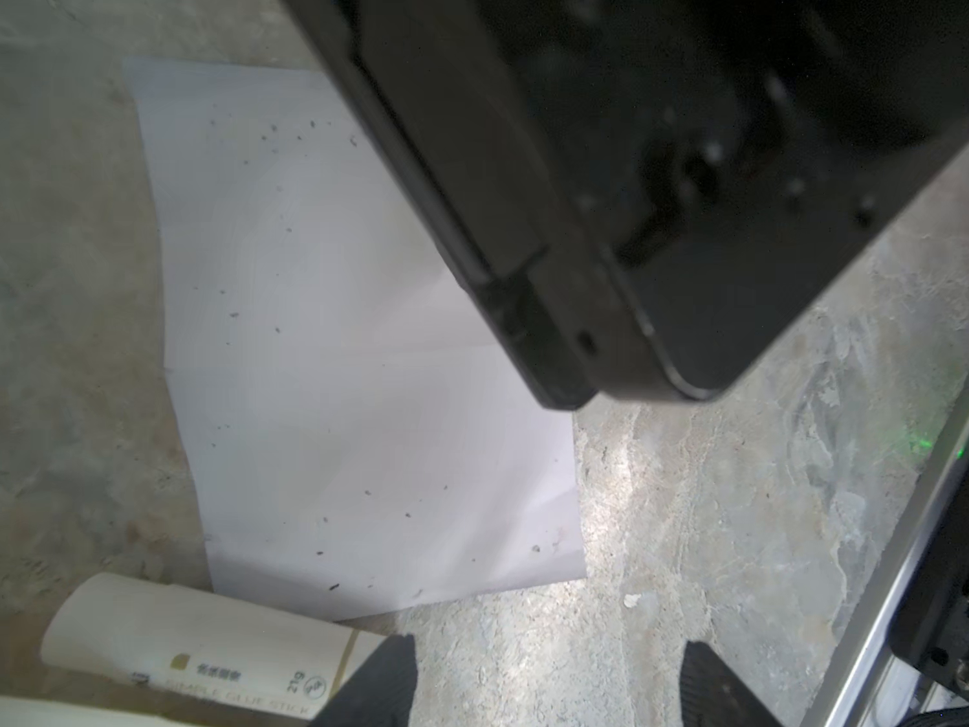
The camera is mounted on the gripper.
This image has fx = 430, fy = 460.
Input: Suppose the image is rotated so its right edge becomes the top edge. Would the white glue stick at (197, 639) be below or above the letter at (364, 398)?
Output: Below
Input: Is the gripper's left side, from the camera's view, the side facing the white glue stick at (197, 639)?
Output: Yes
